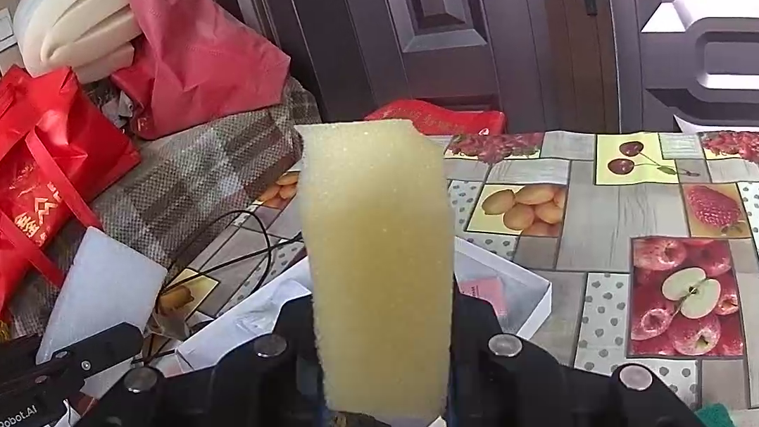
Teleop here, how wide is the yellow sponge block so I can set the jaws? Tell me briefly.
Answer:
25 mm, roughly.
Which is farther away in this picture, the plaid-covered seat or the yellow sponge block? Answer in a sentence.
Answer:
That's the plaid-covered seat.
